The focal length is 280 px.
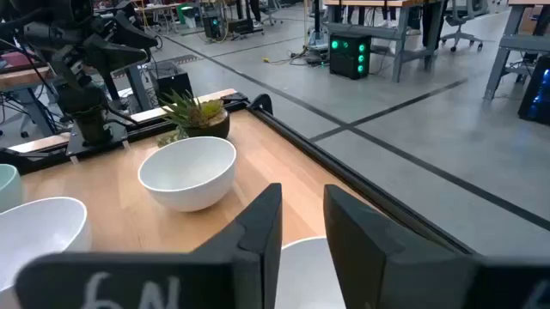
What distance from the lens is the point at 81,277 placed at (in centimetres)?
3.4

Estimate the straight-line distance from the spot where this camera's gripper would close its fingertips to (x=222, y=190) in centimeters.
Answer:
31.6

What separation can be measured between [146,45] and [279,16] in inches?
276.42

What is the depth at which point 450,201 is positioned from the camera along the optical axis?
1.633 metres

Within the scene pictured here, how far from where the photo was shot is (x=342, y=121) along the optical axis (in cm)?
263.8

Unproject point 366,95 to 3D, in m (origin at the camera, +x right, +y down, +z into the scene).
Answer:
(1.044, -0.650, 3.110)

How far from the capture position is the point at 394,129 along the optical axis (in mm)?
2421

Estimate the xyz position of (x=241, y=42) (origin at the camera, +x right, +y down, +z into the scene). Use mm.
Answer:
(-689, -2340, 5821)

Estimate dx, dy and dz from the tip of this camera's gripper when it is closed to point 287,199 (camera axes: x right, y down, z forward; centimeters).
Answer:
(1.1, 5.5, 32.9)

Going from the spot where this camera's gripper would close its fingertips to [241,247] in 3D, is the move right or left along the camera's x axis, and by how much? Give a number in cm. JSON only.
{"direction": "left", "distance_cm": 1.7}

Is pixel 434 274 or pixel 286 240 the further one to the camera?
pixel 286 240

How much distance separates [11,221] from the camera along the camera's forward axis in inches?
14.10

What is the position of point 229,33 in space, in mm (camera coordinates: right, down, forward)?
(-971, -2647, 6104)

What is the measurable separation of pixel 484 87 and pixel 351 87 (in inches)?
55.37

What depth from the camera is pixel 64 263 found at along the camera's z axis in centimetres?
3.3

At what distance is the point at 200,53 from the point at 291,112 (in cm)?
312.1

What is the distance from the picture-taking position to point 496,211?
5.043 ft

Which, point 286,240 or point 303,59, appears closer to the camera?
point 286,240

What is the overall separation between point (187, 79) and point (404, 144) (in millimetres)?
1798

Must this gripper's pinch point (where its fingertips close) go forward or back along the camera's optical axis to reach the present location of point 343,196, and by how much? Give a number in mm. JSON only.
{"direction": "back", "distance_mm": 18}

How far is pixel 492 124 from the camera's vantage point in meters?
2.327

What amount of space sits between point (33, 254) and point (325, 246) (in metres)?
0.382

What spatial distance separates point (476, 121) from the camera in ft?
7.853

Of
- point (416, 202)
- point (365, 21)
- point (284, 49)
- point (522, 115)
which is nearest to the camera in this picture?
point (416, 202)

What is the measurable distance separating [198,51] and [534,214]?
208.18 inches

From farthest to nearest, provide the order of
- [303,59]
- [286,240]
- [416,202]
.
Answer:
[303,59] → [416,202] → [286,240]

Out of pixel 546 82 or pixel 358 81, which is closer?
pixel 546 82
